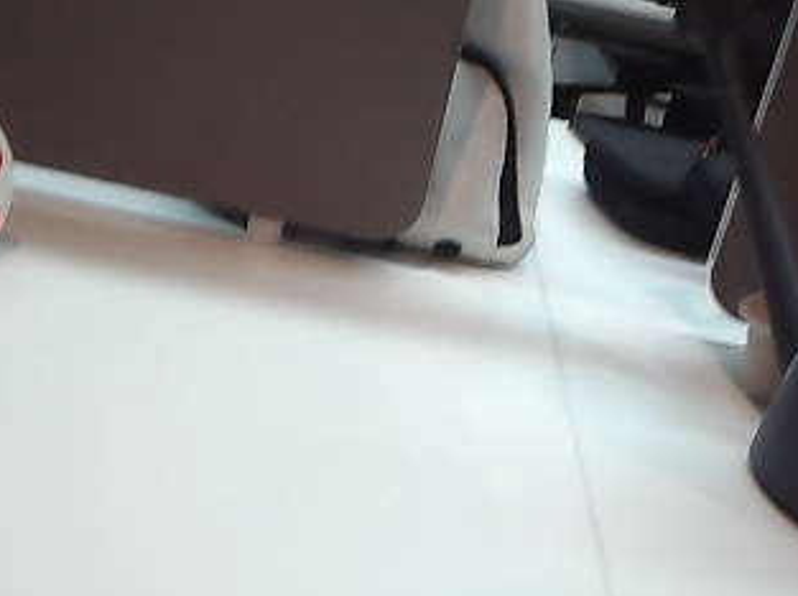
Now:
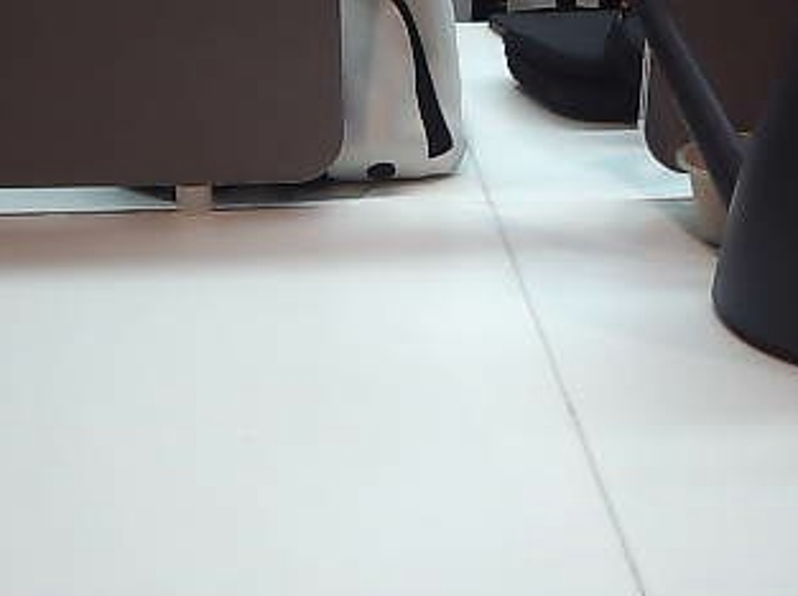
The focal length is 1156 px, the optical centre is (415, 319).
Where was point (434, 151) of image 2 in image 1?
[502, 241]
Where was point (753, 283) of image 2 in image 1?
[797, 450]
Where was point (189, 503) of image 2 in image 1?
[215, 538]
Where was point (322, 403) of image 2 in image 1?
[357, 468]
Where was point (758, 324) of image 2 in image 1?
[794, 492]
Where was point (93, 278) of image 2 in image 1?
[154, 288]
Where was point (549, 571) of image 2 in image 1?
out of view
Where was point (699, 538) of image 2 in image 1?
out of view
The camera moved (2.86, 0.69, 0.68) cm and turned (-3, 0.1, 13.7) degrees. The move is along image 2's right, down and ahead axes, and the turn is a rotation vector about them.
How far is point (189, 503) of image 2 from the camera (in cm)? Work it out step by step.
Same point in image 1: (215, 538)
Lens distortion: small
Without the rotation = (215, 538) rotated by (3, -0.1, -13.7) degrees = (265, 517)
Parallax in x = 265 - 189 = 76 px
Pixels from centre = 265 - 415 = -150 px
Depth = (focal length * move right - pixels from centre * move ahead) / parallax = (1156 * 2.86 - (-150) * 0.68) / 76 = (3306.16 - (-102)) / 76 = 3408.16 / 76 = 44.8 cm
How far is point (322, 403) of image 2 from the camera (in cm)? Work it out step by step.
Same point in image 1: (357, 468)
Lens distortion: small
Without the rotation = (357, 468) rotated by (3, -0.1, -13.7) degrees = (385, 417)
Parallax in x = 385 - 322 = 63 px
Pixels from centre = 385 - 415 = -30 px
Depth = (focal length * move right - pixels from centre * move ahead) / parallax = (1156 * 2.86 - (-30) * 0.68) / 63 = (3306.16 - (-20.4)) / 63 = 3326.56 / 63 = 52.8 cm
